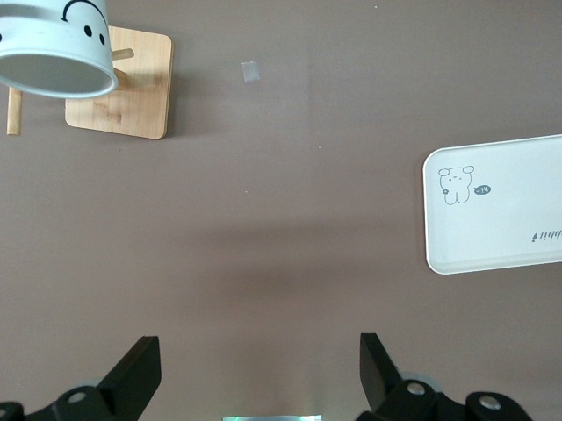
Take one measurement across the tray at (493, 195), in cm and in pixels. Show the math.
Physical size ≈ 21.9 cm
Opposite edges: (488, 143), (502, 267)
Apparent size = sqrt((502 - 488)^2 + (267 - 143)^2) = 125 px
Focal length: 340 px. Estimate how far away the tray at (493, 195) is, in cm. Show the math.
Distance from the camera = focal length * physical size / apparent size = 340 * 21.9 / 125 = 59.6 cm
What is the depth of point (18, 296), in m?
0.608
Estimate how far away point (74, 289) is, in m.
0.606
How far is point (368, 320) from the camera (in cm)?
61.6
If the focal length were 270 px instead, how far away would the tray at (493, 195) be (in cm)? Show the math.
Distance from the camera = focal length * physical size / apparent size = 270 * 21.9 / 125 = 47.3 cm
